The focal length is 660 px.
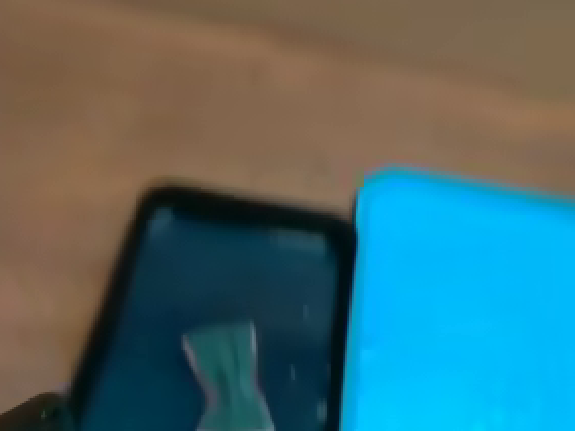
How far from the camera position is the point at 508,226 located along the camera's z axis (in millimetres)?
654

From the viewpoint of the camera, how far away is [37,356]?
52.0 cm

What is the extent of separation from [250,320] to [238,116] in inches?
9.52

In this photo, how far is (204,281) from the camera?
0.570 meters

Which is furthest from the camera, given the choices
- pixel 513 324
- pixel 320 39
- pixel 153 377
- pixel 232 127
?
pixel 320 39

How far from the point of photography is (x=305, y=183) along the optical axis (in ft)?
2.160

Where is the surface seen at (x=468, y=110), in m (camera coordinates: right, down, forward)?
(0.216, -0.125, 0.765)

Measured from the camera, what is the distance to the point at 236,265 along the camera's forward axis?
1.913ft

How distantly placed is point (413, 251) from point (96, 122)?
0.330 m

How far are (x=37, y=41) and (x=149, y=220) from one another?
27.2cm

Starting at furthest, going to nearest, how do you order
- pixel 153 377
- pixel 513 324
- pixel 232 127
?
pixel 232 127, pixel 513 324, pixel 153 377

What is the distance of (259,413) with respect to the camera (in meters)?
0.490

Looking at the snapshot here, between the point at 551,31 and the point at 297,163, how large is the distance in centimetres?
34.4

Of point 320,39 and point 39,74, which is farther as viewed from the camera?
point 320,39

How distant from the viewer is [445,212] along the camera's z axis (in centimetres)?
65.6

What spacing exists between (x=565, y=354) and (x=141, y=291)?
0.371 meters

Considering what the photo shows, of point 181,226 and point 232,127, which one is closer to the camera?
point 181,226

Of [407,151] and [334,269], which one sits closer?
[334,269]

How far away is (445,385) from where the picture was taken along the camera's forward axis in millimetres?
538

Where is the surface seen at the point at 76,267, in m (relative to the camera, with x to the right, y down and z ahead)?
(-0.167, 0.042, 0.570)

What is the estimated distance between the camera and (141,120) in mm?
683

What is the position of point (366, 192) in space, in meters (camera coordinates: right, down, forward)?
(0.079, -0.023, 0.647)

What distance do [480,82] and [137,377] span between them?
537 mm
